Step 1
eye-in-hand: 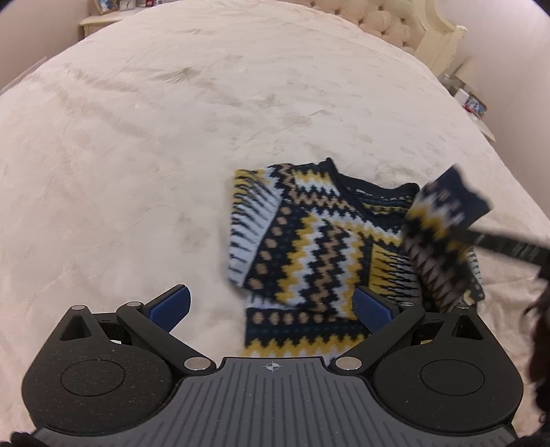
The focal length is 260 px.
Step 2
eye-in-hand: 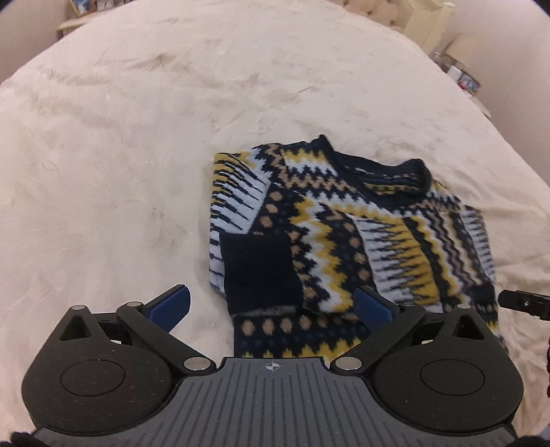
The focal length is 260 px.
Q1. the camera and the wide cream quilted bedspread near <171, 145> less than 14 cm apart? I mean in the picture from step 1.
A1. No

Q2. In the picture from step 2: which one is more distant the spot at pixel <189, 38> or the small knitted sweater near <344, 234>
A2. The spot at pixel <189, 38>

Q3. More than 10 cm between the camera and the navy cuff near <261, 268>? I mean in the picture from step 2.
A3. Yes

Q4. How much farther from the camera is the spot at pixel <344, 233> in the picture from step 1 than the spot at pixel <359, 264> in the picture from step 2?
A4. 7.6 cm

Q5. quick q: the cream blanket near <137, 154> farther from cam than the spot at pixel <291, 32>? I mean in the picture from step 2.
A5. No

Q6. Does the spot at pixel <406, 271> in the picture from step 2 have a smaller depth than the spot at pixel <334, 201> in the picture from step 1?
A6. Yes

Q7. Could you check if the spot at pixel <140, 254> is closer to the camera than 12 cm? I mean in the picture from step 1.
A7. No

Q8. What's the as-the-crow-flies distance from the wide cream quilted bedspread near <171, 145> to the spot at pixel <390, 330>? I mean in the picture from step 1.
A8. Around 34.8 cm

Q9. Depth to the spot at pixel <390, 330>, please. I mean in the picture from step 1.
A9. Around 7.5 cm

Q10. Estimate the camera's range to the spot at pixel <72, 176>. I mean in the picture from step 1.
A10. Around 24.8 cm

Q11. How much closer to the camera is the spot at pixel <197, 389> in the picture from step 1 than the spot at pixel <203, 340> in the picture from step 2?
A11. 14.1 cm

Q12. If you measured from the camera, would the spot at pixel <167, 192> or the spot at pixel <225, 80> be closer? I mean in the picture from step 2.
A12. The spot at pixel <167, 192>

